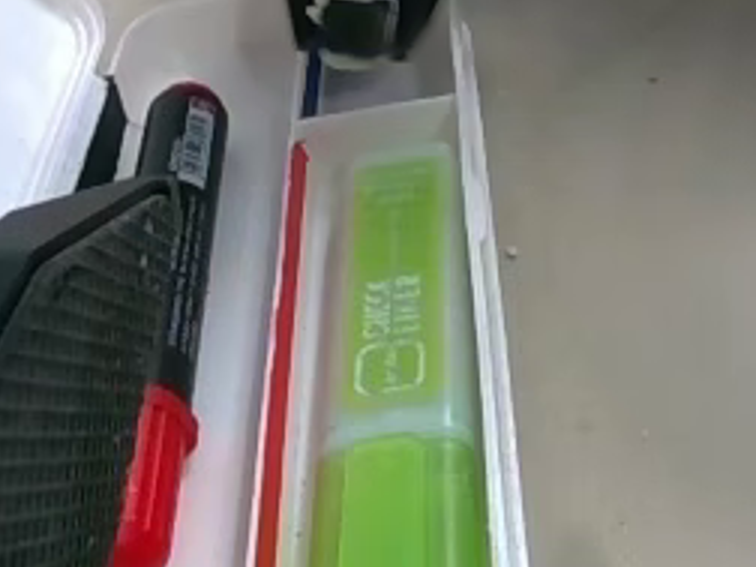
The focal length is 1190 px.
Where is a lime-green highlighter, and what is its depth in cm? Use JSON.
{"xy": [400, 550], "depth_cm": 19.5}
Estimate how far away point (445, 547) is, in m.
0.196
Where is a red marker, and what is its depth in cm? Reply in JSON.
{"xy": [187, 124], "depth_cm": 27.8}
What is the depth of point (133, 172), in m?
0.291
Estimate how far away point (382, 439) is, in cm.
21.4
